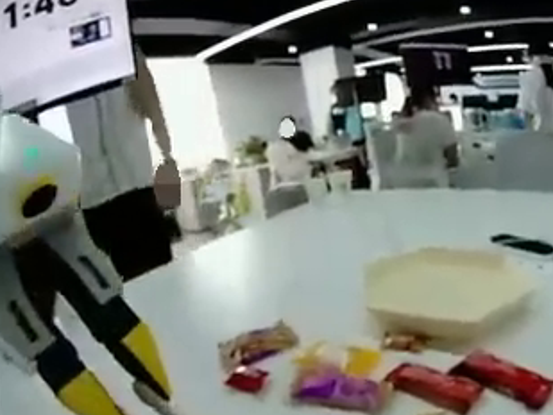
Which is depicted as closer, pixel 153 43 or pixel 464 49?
pixel 464 49

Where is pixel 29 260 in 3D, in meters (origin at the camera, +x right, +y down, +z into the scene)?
(-0.153, 0.024, 0.197)

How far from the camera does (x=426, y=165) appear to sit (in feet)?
7.24

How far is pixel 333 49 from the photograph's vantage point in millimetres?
6046

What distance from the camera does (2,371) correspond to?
1.456 ft

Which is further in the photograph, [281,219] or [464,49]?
[464,49]

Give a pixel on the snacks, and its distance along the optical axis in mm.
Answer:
(337, 389), 276 mm

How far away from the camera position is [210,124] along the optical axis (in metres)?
5.67

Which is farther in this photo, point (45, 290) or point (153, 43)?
point (153, 43)

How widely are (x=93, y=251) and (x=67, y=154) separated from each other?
0.239 ft

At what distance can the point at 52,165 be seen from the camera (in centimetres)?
16.5

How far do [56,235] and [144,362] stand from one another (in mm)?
96

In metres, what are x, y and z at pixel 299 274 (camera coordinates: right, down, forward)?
(0.037, 0.107, 0.595)

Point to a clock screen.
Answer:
(24,31)

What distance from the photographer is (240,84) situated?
5.94 meters

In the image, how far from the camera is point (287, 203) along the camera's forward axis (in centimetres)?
410.5

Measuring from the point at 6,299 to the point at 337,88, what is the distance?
14.442ft

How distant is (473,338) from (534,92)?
2344 millimetres

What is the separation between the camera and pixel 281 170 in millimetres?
3865
